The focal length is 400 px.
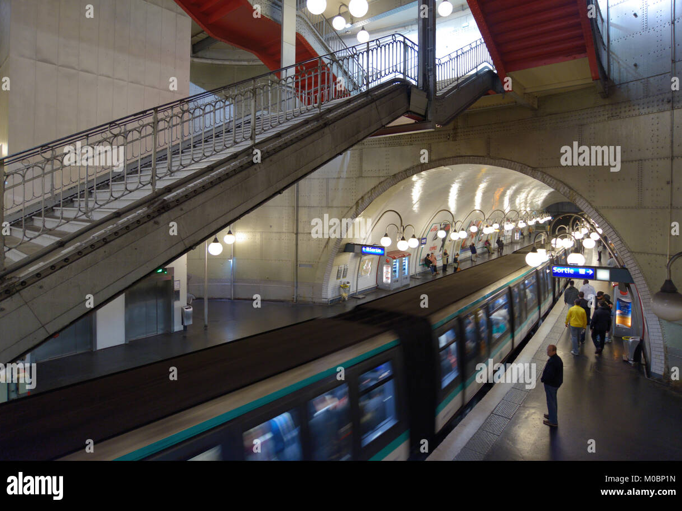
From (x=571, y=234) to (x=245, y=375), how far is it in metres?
9.88

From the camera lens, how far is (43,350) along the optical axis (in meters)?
8.74

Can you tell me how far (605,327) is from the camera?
950 cm

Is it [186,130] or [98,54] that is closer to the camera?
[98,54]

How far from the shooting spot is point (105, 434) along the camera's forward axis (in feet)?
7.76

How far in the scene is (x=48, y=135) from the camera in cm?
863

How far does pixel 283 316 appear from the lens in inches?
511

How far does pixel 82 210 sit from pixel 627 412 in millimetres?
9054

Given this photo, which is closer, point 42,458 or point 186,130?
point 42,458

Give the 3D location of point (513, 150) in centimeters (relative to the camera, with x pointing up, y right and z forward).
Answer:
(276, 453, 1043)

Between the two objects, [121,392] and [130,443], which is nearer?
[130,443]

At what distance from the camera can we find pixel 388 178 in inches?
512

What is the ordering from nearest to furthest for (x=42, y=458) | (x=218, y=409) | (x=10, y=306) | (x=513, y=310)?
(x=42, y=458) → (x=218, y=409) → (x=10, y=306) → (x=513, y=310)

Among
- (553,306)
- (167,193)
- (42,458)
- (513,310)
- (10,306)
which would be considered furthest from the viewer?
(553,306)

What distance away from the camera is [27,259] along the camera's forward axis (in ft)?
12.0

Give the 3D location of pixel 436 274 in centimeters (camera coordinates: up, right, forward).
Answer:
(-100, 506, 2108)

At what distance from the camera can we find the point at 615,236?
8.78 metres

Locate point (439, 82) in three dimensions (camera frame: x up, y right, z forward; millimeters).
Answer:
(5142, 2908, 11771)

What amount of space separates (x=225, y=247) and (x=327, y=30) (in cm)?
930

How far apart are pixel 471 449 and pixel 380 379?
207 centimetres

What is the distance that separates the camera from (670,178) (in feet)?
26.1

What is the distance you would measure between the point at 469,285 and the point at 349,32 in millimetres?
13361

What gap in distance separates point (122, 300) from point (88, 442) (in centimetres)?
870
